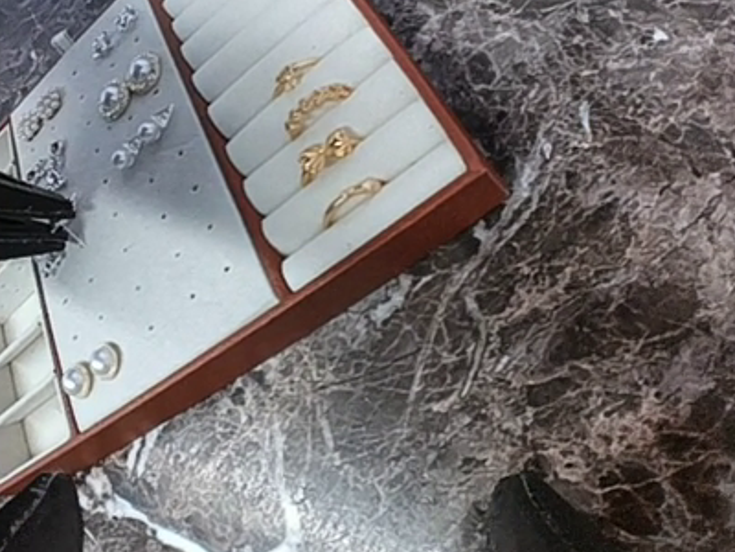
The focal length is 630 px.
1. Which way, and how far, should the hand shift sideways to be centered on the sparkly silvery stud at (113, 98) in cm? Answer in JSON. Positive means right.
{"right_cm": -6.1}
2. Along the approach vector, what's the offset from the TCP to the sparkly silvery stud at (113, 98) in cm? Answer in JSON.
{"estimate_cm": 14.9}
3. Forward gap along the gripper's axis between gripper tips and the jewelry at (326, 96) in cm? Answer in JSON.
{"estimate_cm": 10.2}
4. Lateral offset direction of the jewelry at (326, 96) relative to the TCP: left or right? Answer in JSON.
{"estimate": "right"}
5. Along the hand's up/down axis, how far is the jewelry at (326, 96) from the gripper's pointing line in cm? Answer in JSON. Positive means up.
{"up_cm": 3.7}
